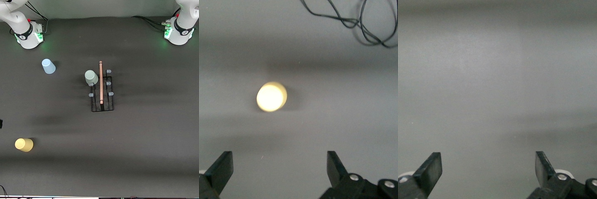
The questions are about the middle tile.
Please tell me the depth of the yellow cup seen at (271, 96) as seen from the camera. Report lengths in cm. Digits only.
34.8
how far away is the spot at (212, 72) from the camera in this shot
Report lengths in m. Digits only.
0.415
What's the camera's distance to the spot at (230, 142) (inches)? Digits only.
17.2
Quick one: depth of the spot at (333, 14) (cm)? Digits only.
43.3
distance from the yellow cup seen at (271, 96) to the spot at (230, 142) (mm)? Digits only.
205
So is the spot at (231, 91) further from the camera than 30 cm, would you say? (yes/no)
Yes
